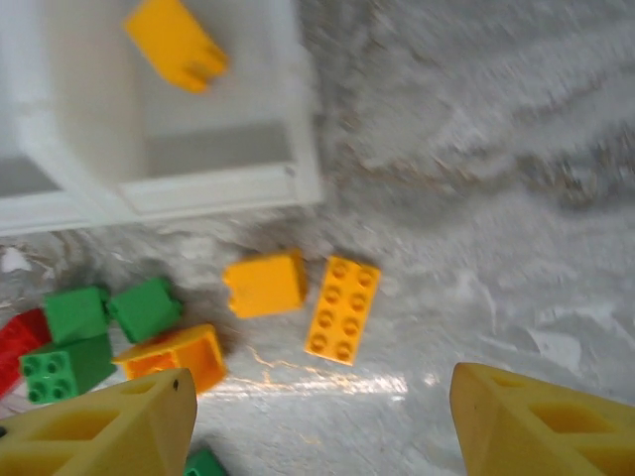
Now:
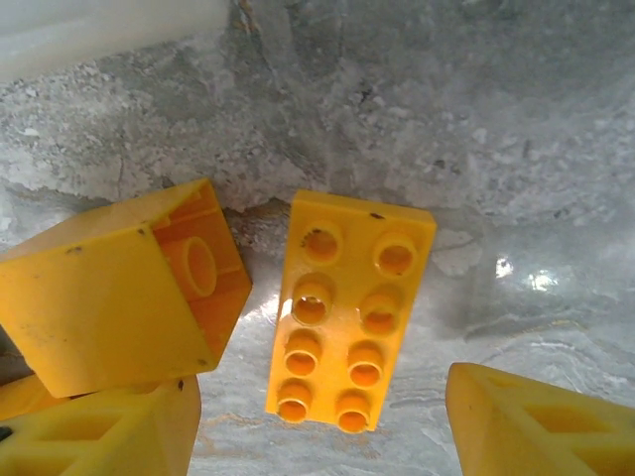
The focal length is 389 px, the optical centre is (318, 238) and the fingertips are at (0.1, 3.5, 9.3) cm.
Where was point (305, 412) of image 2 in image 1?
[322, 350]
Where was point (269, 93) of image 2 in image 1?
[326, 219]
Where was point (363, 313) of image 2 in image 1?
[351, 302]
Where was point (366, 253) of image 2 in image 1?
[354, 279]
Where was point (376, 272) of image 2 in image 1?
[358, 286]
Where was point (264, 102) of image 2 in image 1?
[324, 222]
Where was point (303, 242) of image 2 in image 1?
[331, 273]
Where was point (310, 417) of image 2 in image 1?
[324, 355]
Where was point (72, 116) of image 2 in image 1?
[254, 218]
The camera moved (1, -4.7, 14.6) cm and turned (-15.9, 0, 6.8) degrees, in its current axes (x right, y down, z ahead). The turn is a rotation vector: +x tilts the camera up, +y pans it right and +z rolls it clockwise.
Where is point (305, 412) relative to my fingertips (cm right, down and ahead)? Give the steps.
In image 1: (322, 350)
Lens distortion: small
With the camera's turn undone = (322, 350) rotated by (15.9, 0, -6.8) degrees = (328, 238)
Disparity in y = 238 − 412 = -174 px
Pixels from centre = 238 − 238 = 0 px
Depth = (focal length × move down − pixels from centre × move ahead) / disparity = (389 × (-4.7) − 0 × 14.6) / (-174) = (-1828.3 − 0) / (-174) = -1828.3 / (-174) = 10.5 cm
Right of the camera = (x − centre x) × depth / focal length = (305 − 318) × 10.5 / 389 = -0.4 cm
Down from the camera = (y − centre y) × depth / focal length = (412 − 238) × 10.5 / 389 = 4.7 cm
Offset = (right, down, depth) − fingertips = (-0.4, 4.7, 10.5) − (0.1, 3.5, 9.3) = (-0.5, 1.2, 1.2) cm
Between the fingers? maybe
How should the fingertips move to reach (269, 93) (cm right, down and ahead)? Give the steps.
In image 1: (326, 219)
Lens distortion: small
With the camera's turn undone = (326, 219) rotated by (15.9, 0, -6.8) degrees = (317, 106)
Disparity in x = 317 − 269 = 48 px
Pixels from centre = 317 − 318 = -1 px
Depth = (focal length × move right − pixels from centre × move ahead) / disparity = (389 × 1 − (-1) × 14.6) / 48 = (389 − (-14.6)) / 48 = 403.6 / 48 = 8.4 cm
Right of the camera = (x − centre x) × depth / focal length = (269 − 318) × 8.4 / 389 = -1.1 cm
Down from the camera = (y − centre y) × depth / focal length = (93 − 238) × 8.4 / 389 = -3.1 cm
Offset = (right, down, depth) − fingertips = (-1.1, -3.1, 8.4) − (0.1, 3.5, 9.3) = (-1.2, -6.6, -0.9) cm
Between the fingers? no
